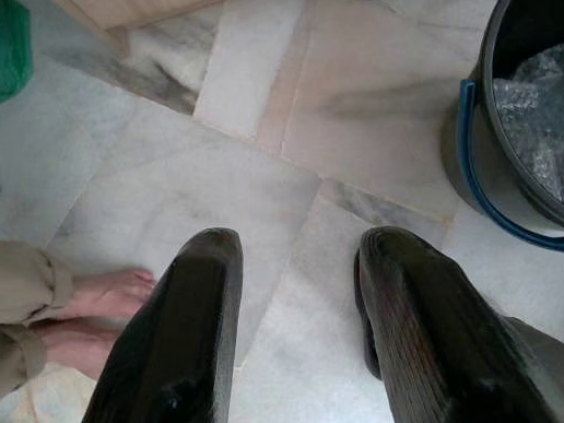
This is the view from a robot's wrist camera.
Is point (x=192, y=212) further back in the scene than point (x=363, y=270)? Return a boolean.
True

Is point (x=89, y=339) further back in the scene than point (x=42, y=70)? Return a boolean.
False

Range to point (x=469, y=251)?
Approximately 63.3 centimetres

